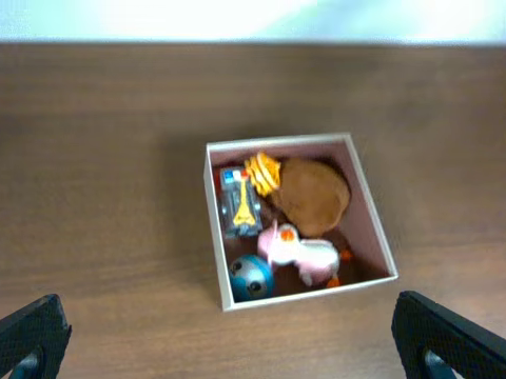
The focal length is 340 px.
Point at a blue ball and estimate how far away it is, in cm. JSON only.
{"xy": [250, 273], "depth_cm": 39.2}
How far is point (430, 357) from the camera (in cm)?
8.1
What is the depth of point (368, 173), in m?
0.540
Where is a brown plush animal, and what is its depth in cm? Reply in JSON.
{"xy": [311, 196], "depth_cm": 42.4}
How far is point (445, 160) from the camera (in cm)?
56.8
